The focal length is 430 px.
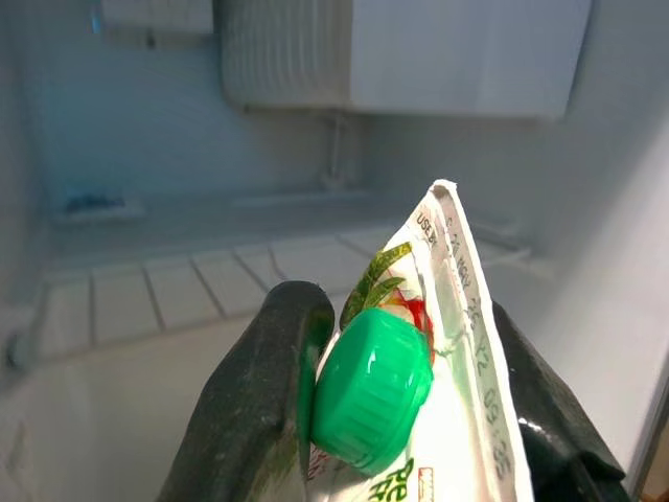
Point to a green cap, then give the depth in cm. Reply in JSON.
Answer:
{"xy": [372, 389], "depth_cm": 6.9}

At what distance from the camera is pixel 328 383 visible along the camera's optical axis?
7.5 cm

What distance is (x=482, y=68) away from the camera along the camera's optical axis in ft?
0.809

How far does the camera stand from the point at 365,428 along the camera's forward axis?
0.069 meters

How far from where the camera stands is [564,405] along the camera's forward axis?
0.063 metres

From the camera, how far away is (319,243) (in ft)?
1.106

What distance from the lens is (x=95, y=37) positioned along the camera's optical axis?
1.140 ft

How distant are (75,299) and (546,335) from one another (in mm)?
337

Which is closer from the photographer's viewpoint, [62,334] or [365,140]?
[62,334]

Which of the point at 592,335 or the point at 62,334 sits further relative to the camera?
the point at 592,335

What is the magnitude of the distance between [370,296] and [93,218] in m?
0.312

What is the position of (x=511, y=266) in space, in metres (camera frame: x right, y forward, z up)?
(0.148, 0.362, -0.014)

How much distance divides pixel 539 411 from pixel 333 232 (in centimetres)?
30.1

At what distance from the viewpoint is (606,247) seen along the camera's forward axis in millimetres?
295

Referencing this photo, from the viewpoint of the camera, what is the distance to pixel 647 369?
0.938 ft

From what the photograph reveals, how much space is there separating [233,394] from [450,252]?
4.6 cm

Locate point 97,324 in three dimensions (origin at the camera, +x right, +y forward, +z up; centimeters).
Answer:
(-12.3, 21.6, -3.9)

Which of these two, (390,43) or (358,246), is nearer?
(390,43)
